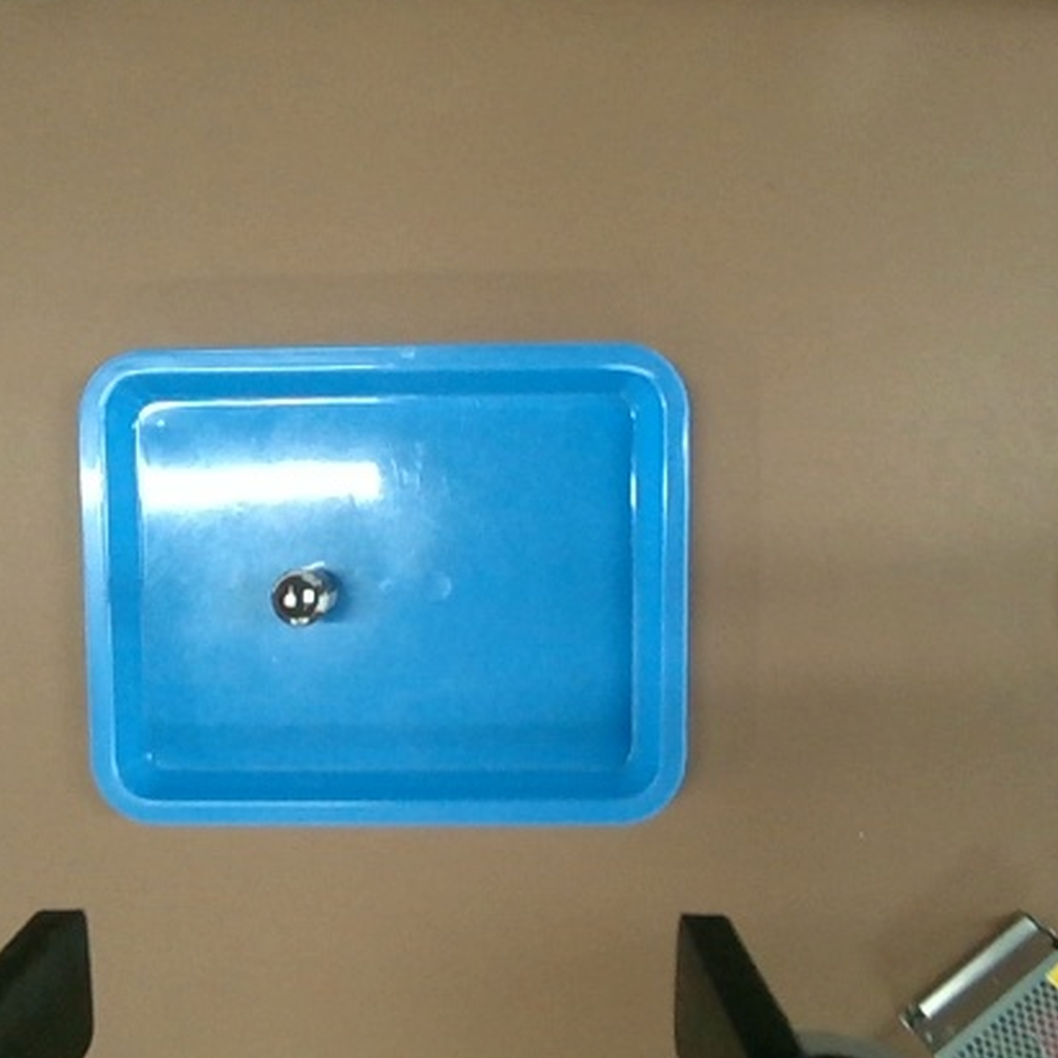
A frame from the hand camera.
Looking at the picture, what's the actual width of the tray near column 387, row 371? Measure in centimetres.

Around 33.6 centimetres, I'd say.

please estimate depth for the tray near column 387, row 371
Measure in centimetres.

About 54.7 centimetres.

